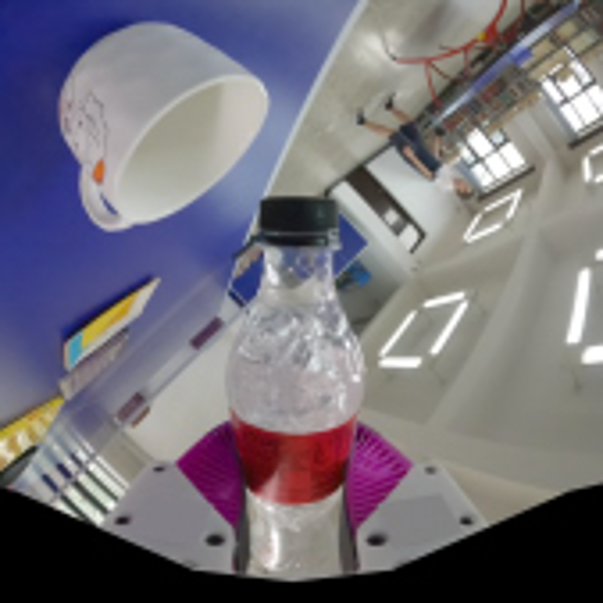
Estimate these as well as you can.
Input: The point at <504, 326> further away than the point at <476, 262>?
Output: no
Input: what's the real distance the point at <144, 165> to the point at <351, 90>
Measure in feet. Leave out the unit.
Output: 10.4
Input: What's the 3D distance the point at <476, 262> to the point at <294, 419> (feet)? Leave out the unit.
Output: 21.8
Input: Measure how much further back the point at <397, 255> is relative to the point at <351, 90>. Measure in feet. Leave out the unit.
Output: 16.0
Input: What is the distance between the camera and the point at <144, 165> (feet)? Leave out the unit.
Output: 0.4
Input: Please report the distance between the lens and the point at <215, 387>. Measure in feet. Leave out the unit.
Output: 19.3
